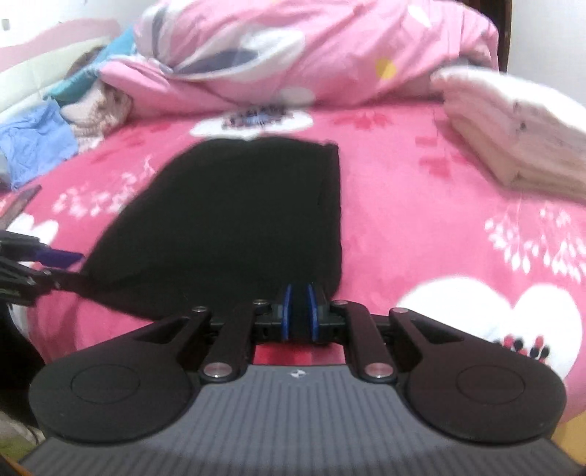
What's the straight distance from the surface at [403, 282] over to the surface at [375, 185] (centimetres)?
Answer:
14.4 cm
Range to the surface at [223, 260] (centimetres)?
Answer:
20.3 cm
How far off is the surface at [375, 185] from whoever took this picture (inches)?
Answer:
12.1 in
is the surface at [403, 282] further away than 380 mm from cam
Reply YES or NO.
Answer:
NO
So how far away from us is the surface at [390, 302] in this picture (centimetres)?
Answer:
18.0 cm
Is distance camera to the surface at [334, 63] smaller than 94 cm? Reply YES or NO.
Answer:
YES
